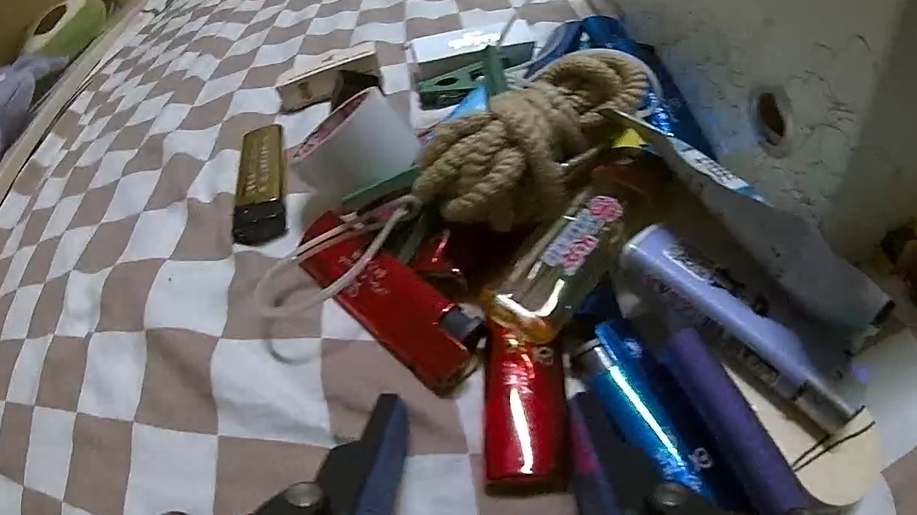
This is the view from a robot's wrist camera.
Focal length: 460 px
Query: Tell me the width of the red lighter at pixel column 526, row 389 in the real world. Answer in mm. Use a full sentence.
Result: The physical width of the red lighter at pixel column 526, row 389 comes out to 21mm.
